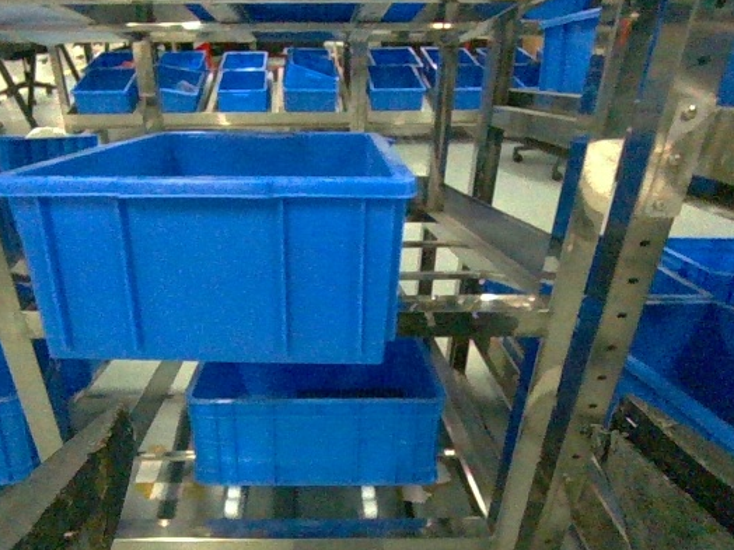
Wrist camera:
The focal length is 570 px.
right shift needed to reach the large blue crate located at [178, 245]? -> no
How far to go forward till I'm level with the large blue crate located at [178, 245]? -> 35.8 centimetres
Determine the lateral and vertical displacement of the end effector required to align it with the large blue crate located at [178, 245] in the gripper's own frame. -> 12.8 centimetres to the left; 13.4 centimetres down
